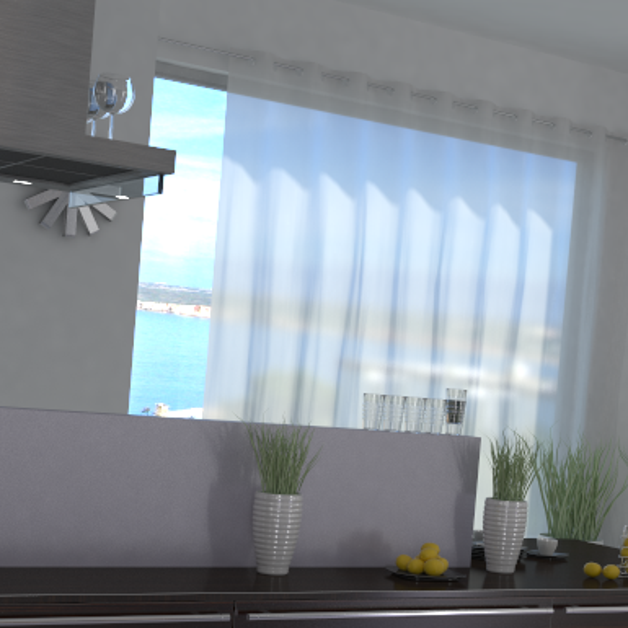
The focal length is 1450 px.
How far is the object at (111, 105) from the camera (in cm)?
442.2
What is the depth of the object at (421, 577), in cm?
461.3
